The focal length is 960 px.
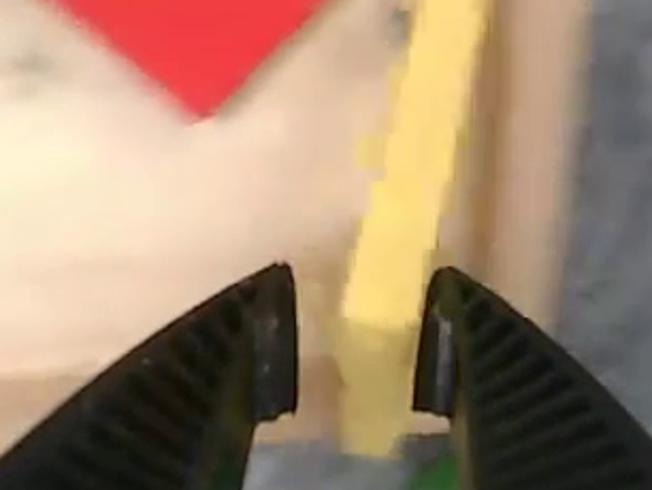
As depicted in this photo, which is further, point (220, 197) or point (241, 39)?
point (220, 197)

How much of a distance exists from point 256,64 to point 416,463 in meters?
0.097

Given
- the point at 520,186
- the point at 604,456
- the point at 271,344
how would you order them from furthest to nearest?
1. the point at 520,186
2. the point at 271,344
3. the point at 604,456

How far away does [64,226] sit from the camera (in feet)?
0.552

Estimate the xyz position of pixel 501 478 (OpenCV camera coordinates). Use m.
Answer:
(0.016, 0.022, 0.093)

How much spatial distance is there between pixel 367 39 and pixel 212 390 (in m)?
0.077

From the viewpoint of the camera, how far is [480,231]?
7.09 inches

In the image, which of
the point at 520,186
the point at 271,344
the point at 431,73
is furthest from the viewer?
the point at 520,186

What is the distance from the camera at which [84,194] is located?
0.166 meters

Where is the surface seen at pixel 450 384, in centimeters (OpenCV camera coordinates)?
(1.5, 1.6, 11.7)

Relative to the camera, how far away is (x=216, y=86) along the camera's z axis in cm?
15.4

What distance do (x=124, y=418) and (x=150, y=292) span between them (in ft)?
0.256

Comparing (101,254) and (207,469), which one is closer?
(207,469)

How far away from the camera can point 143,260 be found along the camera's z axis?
17.5 cm

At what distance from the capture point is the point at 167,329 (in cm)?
11.7

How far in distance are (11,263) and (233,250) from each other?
0.126ft

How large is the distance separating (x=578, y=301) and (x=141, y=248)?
0.088m

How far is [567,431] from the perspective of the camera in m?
0.100

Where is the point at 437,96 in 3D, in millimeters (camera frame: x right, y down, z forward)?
(18, -23, 150)

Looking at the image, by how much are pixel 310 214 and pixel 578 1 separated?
6.1 cm

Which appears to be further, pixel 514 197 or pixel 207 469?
pixel 514 197

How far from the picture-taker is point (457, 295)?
12.6cm

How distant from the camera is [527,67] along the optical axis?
16.2 cm
